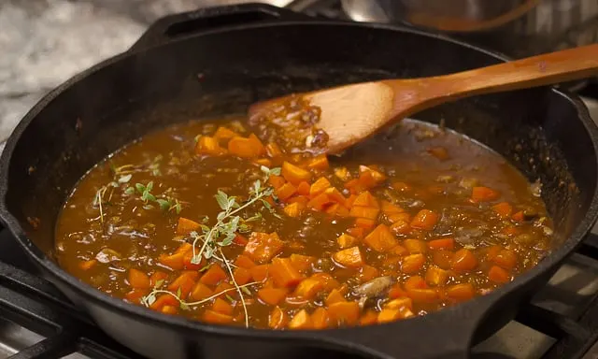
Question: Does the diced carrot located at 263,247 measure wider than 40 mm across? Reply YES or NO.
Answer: NO

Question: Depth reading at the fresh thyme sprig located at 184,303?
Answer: ~594 mm

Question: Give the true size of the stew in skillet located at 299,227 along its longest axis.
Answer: ~270 mm

